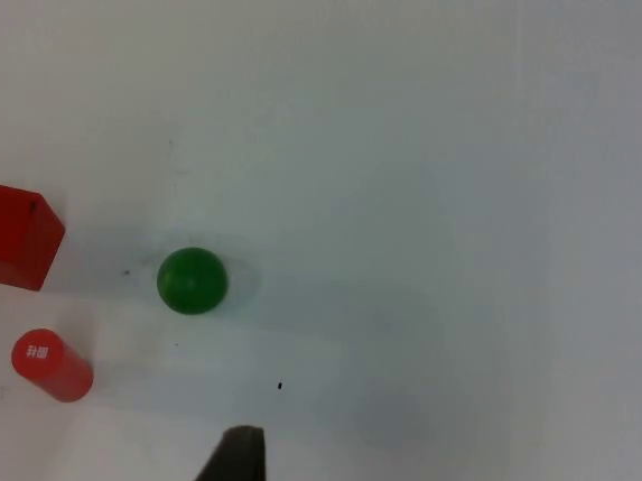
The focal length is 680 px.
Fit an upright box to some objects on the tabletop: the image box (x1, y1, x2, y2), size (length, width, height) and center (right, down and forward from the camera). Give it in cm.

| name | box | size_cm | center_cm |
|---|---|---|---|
| red cylinder | [11, 329, 93, 403] | [2.9, 2.7, 6.0] | [-15.5, 7.7, 39.5] |
| green ball | [157, 248, 229, 315] | [4.1, 3.7, 4.0] | [-8.1, 3.0, 43.3] |

